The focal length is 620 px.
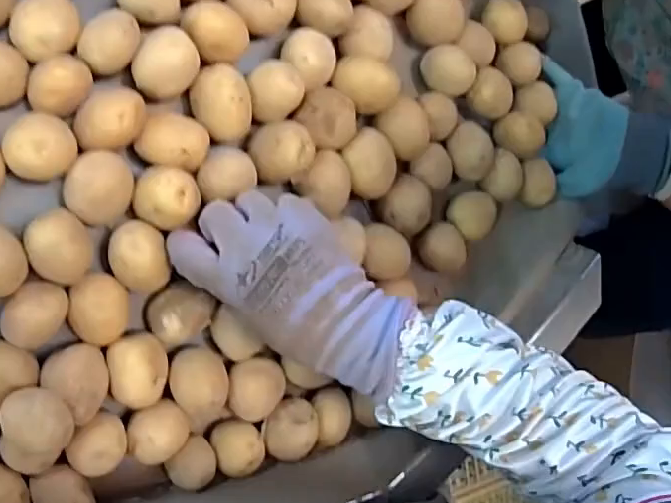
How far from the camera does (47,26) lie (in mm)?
339

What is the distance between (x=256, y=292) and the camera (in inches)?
13.74

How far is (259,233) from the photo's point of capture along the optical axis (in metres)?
0.35

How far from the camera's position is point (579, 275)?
488 mm

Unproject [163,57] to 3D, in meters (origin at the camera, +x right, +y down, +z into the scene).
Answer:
(-0.107, -0.127, 0.373)

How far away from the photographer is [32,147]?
1.081 ft

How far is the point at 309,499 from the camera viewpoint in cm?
39.7

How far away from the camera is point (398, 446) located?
18.59 inches

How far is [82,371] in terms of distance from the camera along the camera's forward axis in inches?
14.22

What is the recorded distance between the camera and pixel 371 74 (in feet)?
1.50
